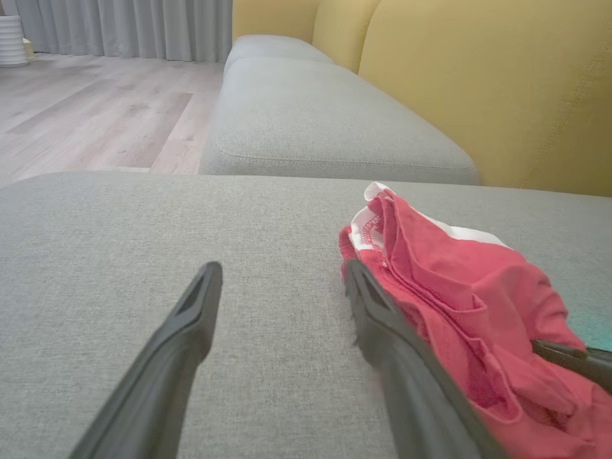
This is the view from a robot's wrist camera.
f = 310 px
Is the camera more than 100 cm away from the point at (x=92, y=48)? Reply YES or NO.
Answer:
YES.
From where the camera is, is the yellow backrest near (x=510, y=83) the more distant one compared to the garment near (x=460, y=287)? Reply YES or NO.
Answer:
YES.
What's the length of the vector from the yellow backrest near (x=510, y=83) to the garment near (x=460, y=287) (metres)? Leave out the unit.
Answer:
0.659
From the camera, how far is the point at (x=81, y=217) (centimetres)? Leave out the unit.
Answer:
28.2
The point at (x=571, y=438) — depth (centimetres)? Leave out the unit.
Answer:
15.3
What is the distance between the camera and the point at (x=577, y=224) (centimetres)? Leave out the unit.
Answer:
38.3
